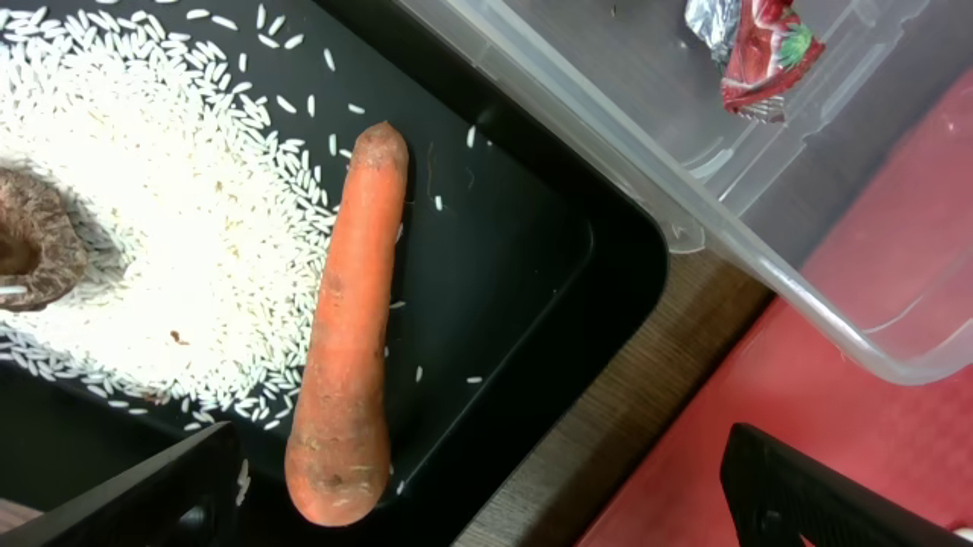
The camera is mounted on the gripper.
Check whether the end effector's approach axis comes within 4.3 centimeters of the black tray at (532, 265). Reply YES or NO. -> YES.
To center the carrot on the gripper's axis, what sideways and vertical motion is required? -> Slide 5.2 centimeters to the left and 6.2 centimeters down.
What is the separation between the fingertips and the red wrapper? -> roughly 15.5 centimeters
